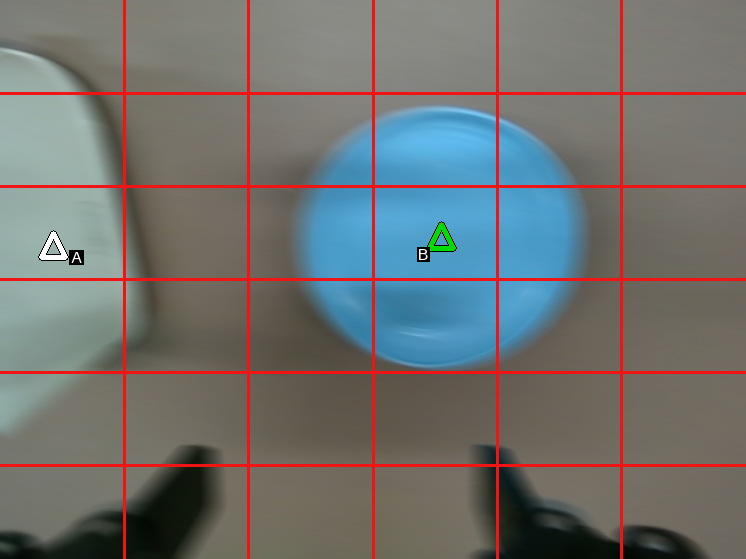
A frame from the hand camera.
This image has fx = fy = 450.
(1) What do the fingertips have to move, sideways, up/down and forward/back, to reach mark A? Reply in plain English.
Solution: 19.5 cm left, 7.7 cm up and 12.6 cm forward in the hand's frame.
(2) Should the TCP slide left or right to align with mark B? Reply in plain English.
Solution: I'm going with right.
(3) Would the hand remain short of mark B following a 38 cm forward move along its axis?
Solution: no
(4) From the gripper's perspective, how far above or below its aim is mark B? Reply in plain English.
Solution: 8.3 cm up in the wrist view.
